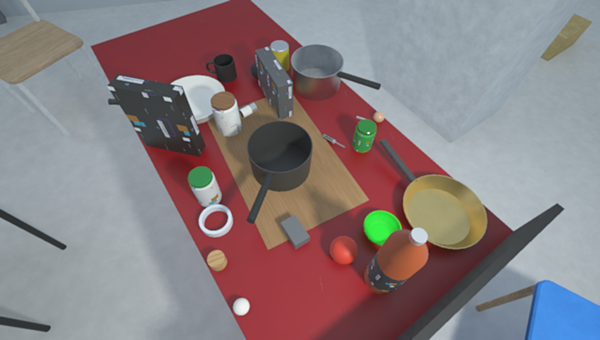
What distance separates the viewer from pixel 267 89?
1147 mm

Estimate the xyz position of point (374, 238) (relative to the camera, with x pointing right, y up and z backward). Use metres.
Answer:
(0.217, -0.198, -0.888)

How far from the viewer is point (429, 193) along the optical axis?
97.2 centimetres

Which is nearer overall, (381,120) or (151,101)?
(151,101)

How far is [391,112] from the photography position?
6.954ft

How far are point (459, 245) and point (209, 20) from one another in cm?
144.0

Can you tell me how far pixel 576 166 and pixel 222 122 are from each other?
7.063ft

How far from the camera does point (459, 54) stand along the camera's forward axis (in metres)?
1.629

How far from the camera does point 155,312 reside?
140.2 cm

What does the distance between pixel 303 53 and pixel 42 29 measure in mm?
1696

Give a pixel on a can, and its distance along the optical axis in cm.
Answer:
(281, 52), 120.0 cm

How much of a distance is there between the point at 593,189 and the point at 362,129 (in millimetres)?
1752

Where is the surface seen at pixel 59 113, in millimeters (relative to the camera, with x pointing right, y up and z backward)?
(-1631, 381, -2068)

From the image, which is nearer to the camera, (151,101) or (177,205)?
(151,101)

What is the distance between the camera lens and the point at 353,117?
115.3 cm

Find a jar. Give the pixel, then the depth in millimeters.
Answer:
[364, 135], 989 millimeters

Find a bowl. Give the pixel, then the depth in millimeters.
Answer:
(380, 226), 909 millimeters

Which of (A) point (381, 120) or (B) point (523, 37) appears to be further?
(B) point (523, 37)

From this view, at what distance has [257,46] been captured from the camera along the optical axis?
138.6 centimetres

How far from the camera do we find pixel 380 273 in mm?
703
